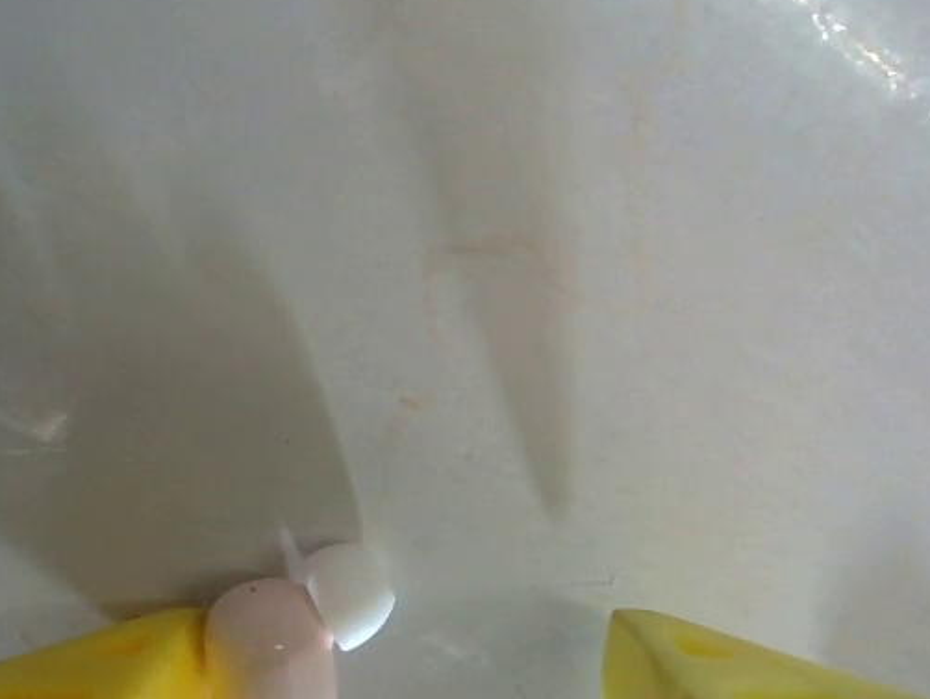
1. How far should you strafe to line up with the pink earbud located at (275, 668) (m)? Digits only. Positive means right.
-0.016
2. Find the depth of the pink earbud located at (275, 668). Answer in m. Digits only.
0.086
